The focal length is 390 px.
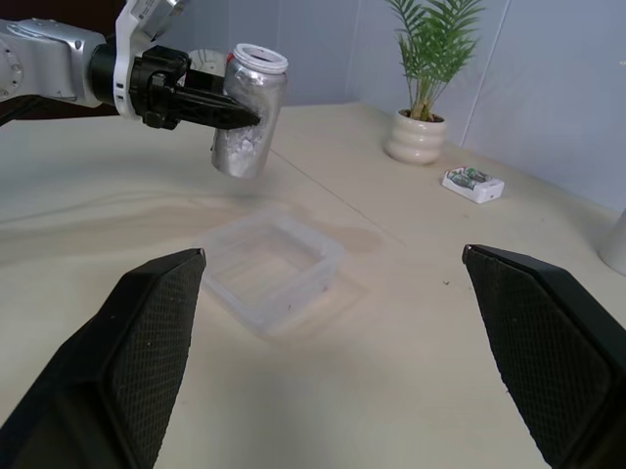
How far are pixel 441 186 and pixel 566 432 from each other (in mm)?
605

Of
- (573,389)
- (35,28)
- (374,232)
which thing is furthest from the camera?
(374,232)

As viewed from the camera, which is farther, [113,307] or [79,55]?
[79,55]

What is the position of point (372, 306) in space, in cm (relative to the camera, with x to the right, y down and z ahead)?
(6.1, 6.9, 36.7)

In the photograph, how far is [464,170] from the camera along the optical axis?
625mm

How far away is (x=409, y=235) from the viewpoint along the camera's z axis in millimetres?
482

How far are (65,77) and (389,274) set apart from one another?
1.157ft

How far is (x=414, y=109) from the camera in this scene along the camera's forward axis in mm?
680

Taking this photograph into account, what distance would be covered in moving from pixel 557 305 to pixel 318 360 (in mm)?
257

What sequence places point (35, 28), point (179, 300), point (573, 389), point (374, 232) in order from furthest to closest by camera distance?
point (374, 232) → point (35, 28) → point (179, 300) → point (573, 389)

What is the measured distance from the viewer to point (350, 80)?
38.41 inches

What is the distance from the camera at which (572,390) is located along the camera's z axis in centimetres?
6.3

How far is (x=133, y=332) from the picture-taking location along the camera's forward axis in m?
0.06

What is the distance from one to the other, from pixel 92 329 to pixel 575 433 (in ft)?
0.27

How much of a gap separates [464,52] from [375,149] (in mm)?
219

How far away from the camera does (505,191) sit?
645 millimetres

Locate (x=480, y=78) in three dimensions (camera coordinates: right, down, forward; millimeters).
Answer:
(326, -292, 723)

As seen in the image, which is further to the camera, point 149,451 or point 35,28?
point 35,28

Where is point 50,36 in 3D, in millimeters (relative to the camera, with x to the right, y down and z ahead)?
(-210, -161, 312)

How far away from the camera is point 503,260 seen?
0.283 ft

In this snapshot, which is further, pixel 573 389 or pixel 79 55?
pixel 79 55

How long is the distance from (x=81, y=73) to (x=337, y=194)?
34.2 cm

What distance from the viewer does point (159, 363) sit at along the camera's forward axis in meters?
0.07
